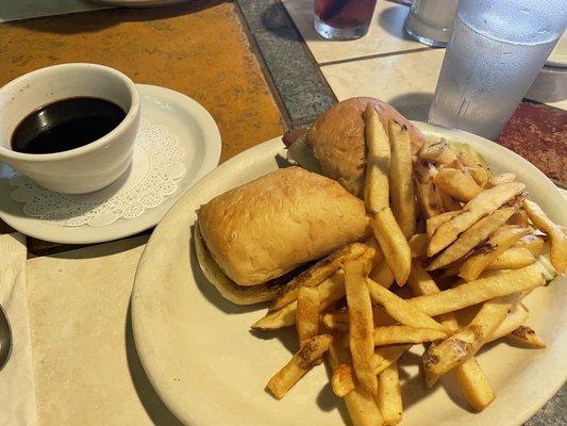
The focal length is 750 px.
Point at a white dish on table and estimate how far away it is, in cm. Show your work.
Location: (559, 53)
Edge pixels: (554, 66), (566, 31)
Size in pixels = sqrt((566 - 554)^2 + (66 - 31)^2) = 37 px
True size ≈ 3.1 cm
Distance = focal length * true size / size in pixels = 750 * 3.1 / 37 = 62.8 cm
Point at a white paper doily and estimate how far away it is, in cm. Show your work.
Location: (120, 193)
Edge pixels: (27, 214), (184, 152)
Size in pixels = sqrt((184 - 27)^2 + (214 - 152)^2) = 169 px
True size ≈ 11.7 cm
Distance = focal length * true size / size in pixels = 750 * 11.7 / 169 = 51.9 cm
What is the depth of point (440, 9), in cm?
66.7
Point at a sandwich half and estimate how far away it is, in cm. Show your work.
Location: (273, 232)
Edge pixels: (199, 262), (356, 198)
Size in pixels = sqrt((356 - 199)^2 + (262 - 198)^2) = 170 px
True size ≈ 10.2 cm
Distance = focal length * true size / size in pixels = 750 * 10.2 / 170 = 45.0 cm
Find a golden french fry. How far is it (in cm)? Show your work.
Location: (467, 367)
Edge pixels: (414, 261), (483, 408)
Size in pixels = sqrt((483 - 414)^2 + (408 - 261)^2) = 162 px
True size ≈ 8.8 cm
Distance = focal length * true size / size in pixels = 750 * 8.8 / 162 = 40.7 cm
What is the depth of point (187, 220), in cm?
48.7
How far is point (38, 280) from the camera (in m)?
0.491
